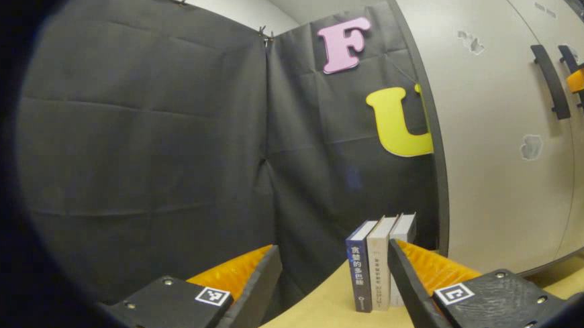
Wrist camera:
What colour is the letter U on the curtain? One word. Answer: Yellow
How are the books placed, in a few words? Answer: standing upright, side by side
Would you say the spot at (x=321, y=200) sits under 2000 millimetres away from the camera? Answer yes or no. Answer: yes
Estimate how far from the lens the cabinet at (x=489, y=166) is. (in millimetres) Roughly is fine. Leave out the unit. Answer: 233
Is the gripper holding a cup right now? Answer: No, there's no cup in the gripper.
